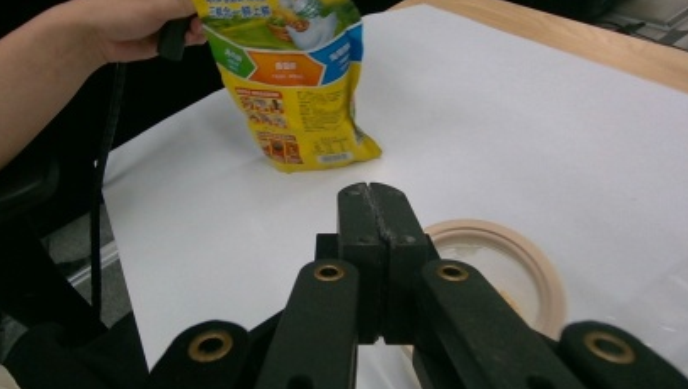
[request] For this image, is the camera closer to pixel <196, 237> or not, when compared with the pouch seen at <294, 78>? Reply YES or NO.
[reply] NO
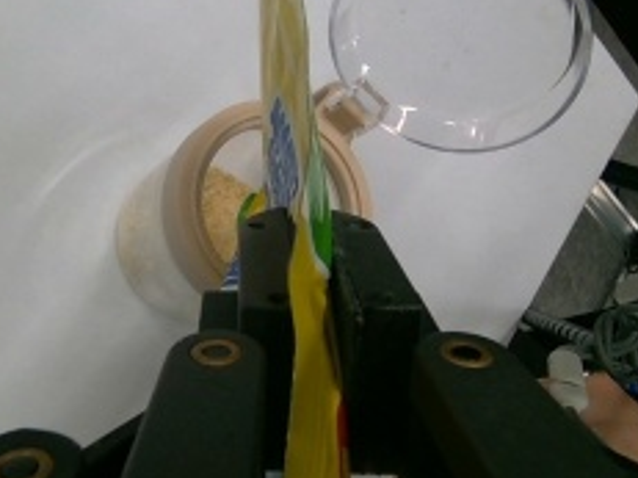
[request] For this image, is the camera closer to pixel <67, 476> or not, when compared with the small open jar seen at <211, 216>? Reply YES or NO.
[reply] YES
